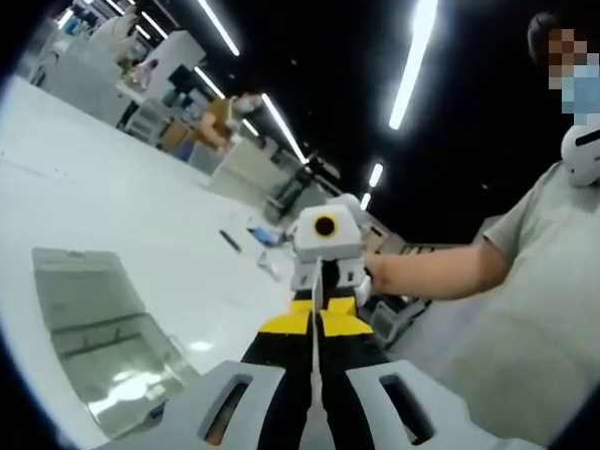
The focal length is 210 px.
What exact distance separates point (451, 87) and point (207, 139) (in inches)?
106.59

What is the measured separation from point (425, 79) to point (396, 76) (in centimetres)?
45.7

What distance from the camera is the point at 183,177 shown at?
0.994 m

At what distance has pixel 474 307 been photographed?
1.440 meters

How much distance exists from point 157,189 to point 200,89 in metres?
4.548

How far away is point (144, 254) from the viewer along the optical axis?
35.3cm

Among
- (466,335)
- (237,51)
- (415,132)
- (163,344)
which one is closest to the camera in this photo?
(163,344)

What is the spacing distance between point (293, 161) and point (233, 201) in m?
4.223

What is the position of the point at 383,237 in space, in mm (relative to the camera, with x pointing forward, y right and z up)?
(5545, 2277, -352)

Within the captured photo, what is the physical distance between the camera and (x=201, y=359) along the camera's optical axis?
262 millimetres

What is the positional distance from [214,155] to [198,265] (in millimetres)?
1213

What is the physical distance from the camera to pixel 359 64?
2.395 meters

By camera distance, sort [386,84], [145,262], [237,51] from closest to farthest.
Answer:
[145,262], [386,84], [237,51]

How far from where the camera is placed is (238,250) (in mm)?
757

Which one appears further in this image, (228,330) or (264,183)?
(264,183)

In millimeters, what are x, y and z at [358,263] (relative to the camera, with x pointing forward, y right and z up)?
(228, 64, -43)

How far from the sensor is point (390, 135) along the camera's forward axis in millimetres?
3264

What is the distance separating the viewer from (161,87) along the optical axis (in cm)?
298.5

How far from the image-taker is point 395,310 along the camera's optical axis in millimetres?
2382

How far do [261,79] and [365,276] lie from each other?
515.2 cm

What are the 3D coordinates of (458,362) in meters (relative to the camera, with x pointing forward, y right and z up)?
(1.156, 1.332, -1.201)

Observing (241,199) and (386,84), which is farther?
(386,84)
